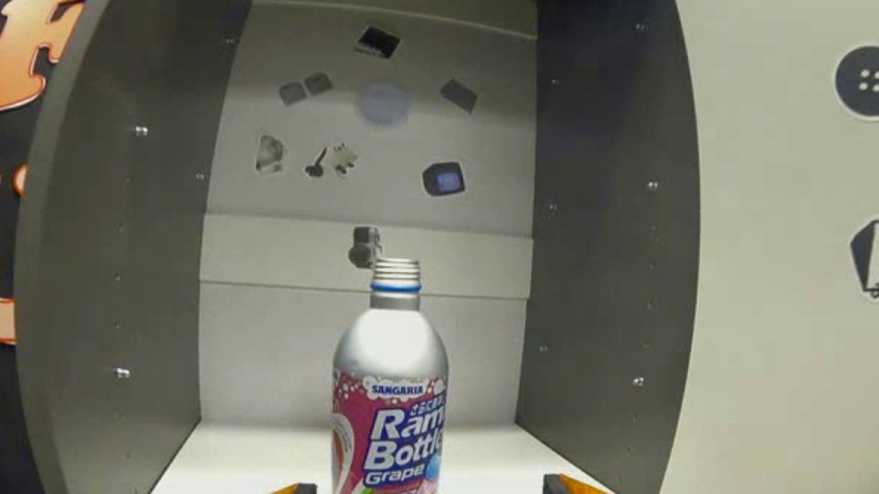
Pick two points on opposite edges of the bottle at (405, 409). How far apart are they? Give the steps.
Physical span ~ 6.0 cm
Opposite edges: (332, 407), (446, 411)
Span in the image = sqrt((446 - 332)**2 + (411 - 407)**2) = 114 px
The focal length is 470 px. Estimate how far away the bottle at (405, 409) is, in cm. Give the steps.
Depth = focal length * physical span / span in the image = 470 * 6.0 / 114 = 24.7 cm
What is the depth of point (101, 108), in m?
0.189
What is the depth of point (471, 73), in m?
0.492
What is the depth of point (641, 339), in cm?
30.9
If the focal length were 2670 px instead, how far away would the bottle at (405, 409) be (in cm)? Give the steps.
Depth = focal length * physical span / span in the image = 2670 * 6.0 / 114 = 140.5 cm
